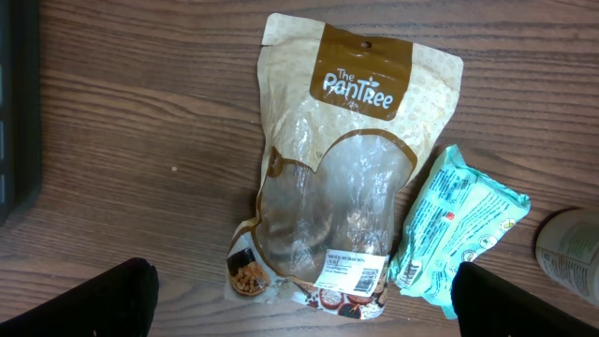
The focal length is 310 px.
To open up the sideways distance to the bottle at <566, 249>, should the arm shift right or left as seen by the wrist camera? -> left
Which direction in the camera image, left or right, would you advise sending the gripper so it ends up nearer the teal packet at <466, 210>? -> right
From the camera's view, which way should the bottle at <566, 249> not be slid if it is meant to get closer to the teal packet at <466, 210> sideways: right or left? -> right
